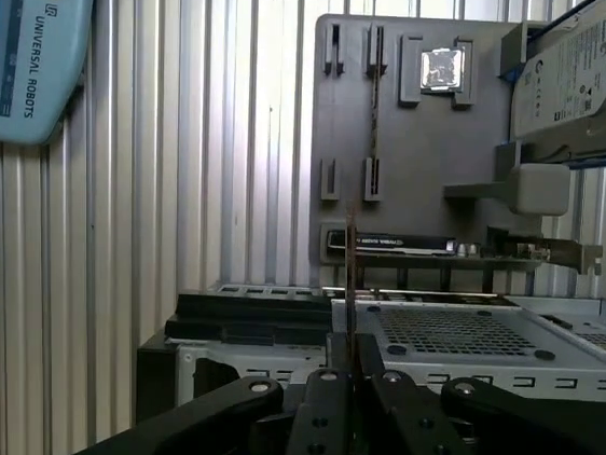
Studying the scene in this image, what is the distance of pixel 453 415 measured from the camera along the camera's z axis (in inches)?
3.97

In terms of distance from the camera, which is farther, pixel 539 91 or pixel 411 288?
pixel 411 288

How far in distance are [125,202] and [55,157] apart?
71mm

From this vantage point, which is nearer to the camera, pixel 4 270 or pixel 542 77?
pixel 542 77

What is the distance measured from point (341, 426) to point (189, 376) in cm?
15.2

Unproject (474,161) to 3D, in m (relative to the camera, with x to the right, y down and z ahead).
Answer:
(0.149, -0.057, 0.362)

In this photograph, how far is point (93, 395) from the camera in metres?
0.390

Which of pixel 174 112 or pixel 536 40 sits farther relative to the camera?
pixel 174 112

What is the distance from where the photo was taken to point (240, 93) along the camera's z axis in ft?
1.213

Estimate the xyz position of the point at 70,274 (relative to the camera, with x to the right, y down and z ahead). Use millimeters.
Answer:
(-206, 42, 383)

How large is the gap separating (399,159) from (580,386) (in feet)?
0.709

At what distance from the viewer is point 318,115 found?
36.2 centimetres

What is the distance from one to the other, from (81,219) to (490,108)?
1.205ft

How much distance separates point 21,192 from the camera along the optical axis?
0.380m

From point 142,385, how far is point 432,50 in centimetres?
32.7

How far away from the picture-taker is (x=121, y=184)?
0.376 m

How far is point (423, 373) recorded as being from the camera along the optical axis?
0.209 m

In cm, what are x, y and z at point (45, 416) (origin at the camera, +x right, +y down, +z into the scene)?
(-23.4, 17.3, 39.3)

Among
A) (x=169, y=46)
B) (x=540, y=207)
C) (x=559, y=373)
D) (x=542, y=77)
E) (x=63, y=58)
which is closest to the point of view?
(x=559, y=373)

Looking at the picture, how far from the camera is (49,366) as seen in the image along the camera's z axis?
0.391 meters

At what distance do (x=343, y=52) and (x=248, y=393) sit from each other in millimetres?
309

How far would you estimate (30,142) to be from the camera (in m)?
0.346

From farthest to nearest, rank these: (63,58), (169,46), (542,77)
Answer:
(169,46) → (63,58) → (542,77)
